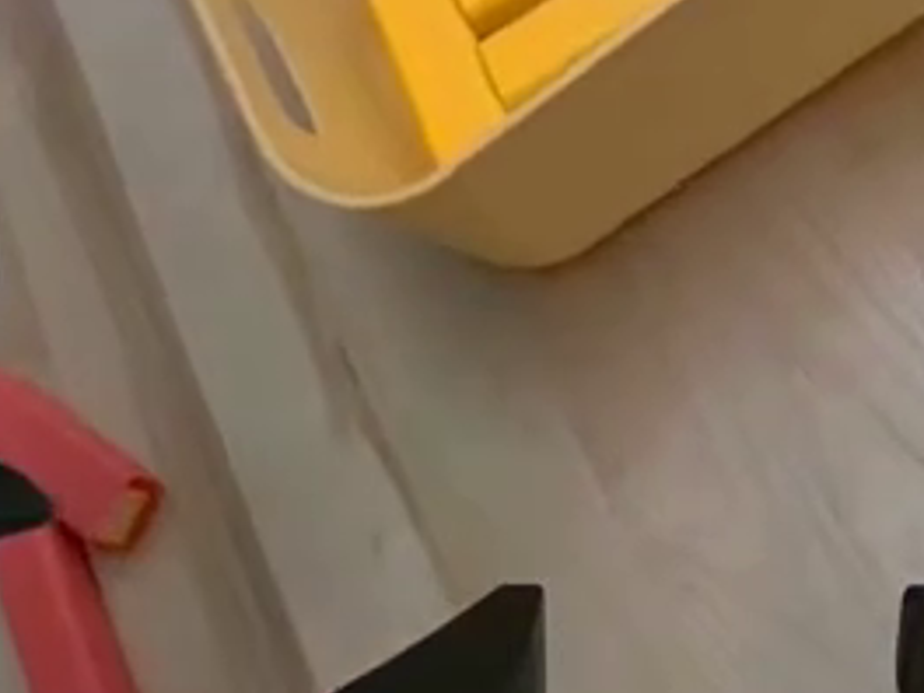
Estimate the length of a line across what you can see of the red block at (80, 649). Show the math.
True span: about 2.7 cm
Opposite edges: (21, 669), (114, 638)
Apparent span = sqrt((114 - 21)^2 + (669 - 638)^2) = 98 px
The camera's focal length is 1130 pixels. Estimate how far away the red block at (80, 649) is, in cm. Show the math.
Depth = focal length * true span / apparent span = 1130 * 2.7 / 98 = 31.1 cm
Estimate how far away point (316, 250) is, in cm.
32.9
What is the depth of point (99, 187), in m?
0.37
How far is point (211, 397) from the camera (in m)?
0.33
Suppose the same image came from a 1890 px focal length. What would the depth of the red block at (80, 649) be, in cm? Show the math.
Depth = focal length * true span / apparent span = 1890 * 2.7 / 98 = 52.1 cm
